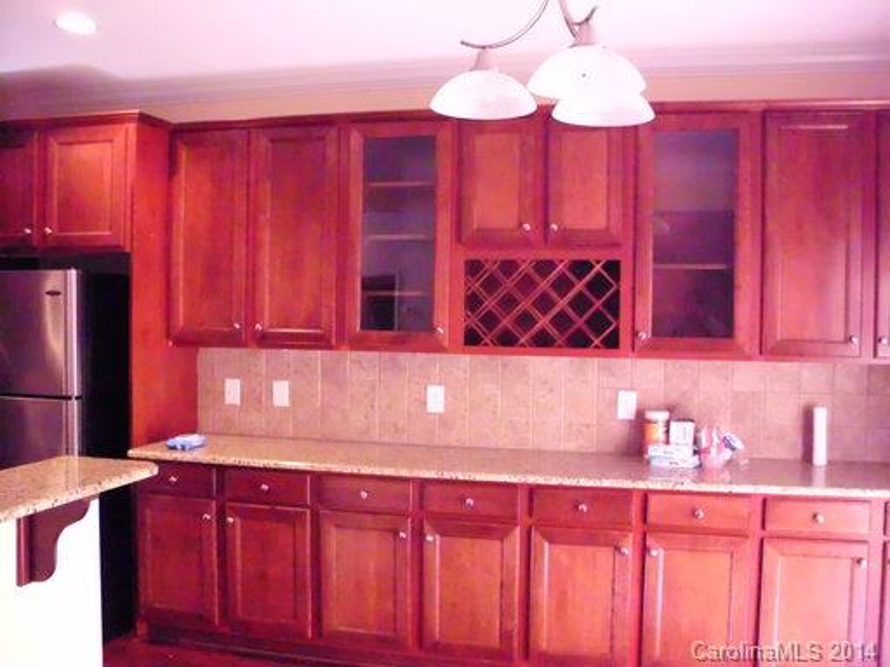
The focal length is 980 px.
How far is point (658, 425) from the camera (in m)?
4.305
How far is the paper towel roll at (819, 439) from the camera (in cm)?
422.7
